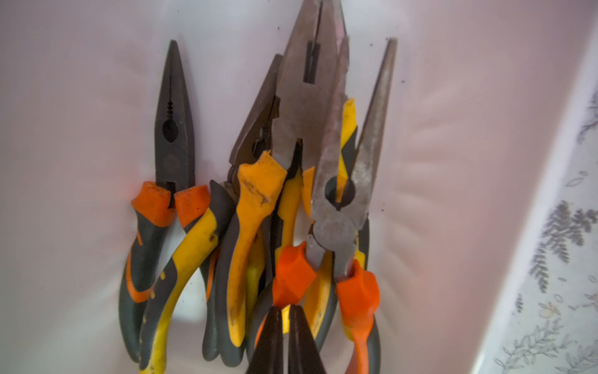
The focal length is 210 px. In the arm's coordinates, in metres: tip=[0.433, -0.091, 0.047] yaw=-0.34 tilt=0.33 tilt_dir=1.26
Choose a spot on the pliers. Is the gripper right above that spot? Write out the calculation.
Pliers: at (339, 218)
Where the gripper would land: (292, 312)
Gap right in the image ~ 0.018 m
Gap up in the image ~ 0.043 m
Image right, in the arm's axes = (cos(yaw), sin(yaw)) = (cos(-0.34), sin(-0.34)) = (0.943, -0.333)
Image up, in the arm's axes = (-sin(yaw), cos(yaw)) = (0.333, 0.943)
Move = gap right * image right + gap up * image up = 0.018 * (0.943, -0.333) + 0.043 * (0.333, 0.943) = (0.031, 0.035) m
Target = tip + move = (0.433, -0.091) + (0.031, 0.035) = (0.464, -0.056) m
Distance to move = sqrt(0.031**2 + 0.035**2) = 0.047 m
Lined up (within 0.02 m)? 0.047 >= 0.02, so no
